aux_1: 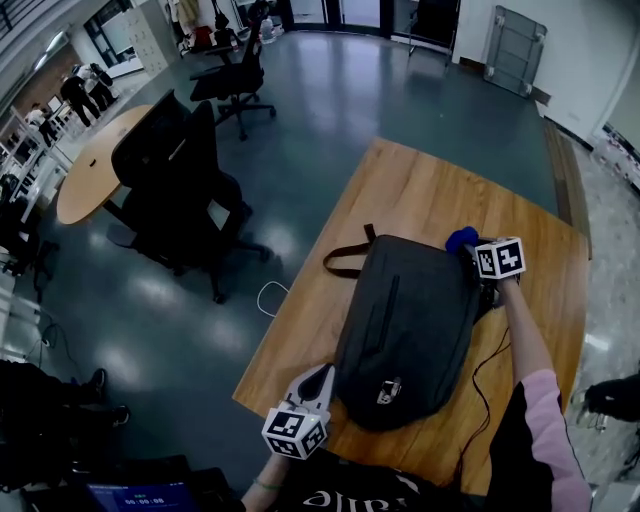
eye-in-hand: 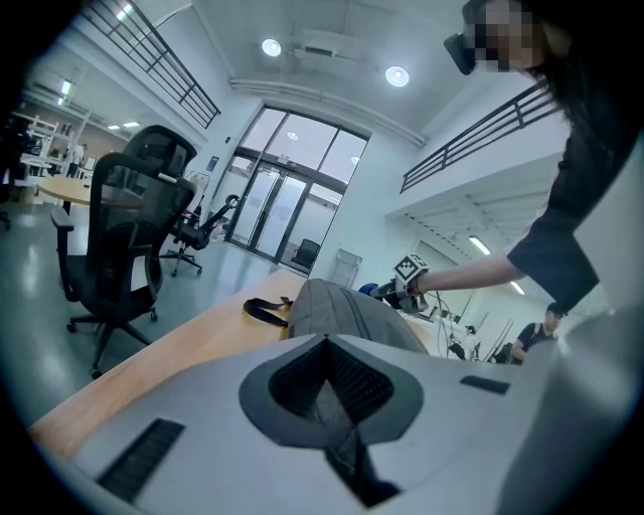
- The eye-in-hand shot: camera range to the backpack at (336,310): 0.8 feet.
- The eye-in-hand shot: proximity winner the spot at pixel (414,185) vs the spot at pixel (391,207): The spot at pixel (414,185).
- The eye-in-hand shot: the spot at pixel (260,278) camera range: 8.9 feet.
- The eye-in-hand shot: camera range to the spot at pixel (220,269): 7.3 feet.
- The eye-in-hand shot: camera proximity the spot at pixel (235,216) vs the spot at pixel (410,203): The spot at pixel (410,203).
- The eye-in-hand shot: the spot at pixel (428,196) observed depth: 7.0 feet.
